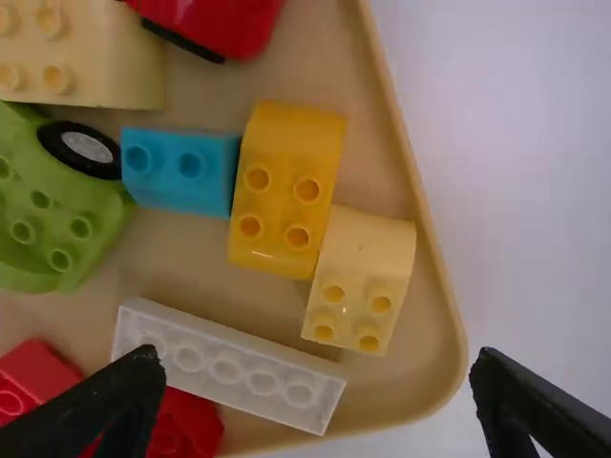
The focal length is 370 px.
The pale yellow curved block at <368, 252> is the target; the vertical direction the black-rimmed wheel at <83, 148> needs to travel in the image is down.
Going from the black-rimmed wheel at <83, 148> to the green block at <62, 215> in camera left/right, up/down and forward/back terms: 8 mm to the left, 23 mm down and 1 mm forward.
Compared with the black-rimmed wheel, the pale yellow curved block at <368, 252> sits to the right in the photo.
